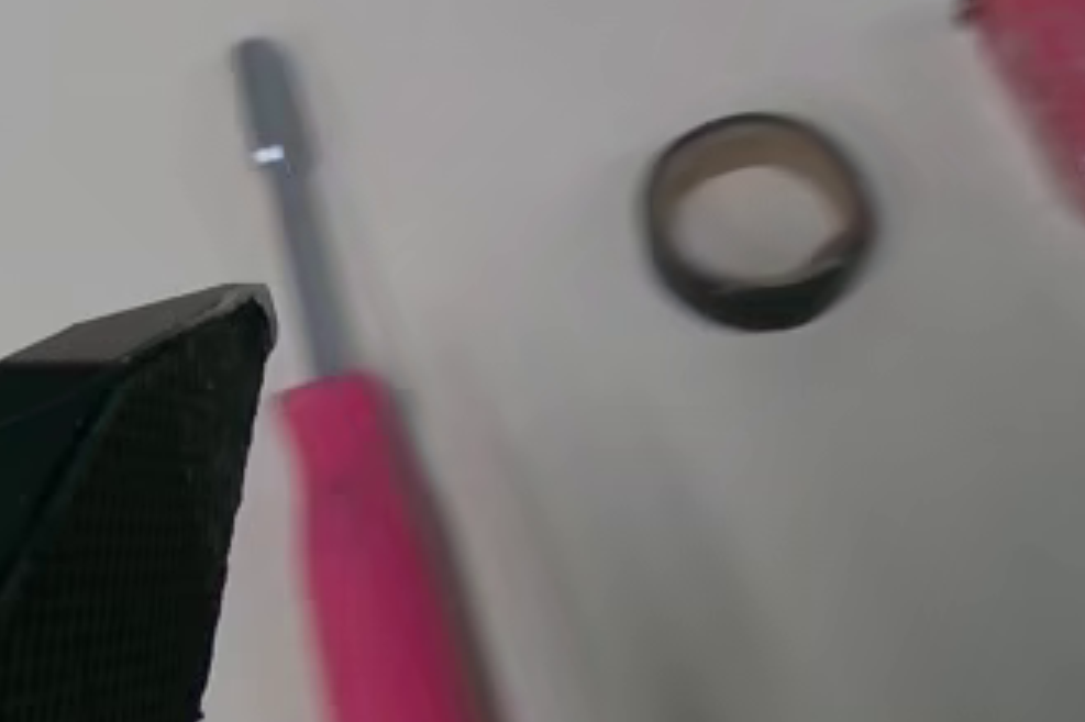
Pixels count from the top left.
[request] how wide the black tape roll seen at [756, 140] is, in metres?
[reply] That'd be about 0.042 m.
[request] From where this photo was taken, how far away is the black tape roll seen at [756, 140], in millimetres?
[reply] Close to 248 mm.
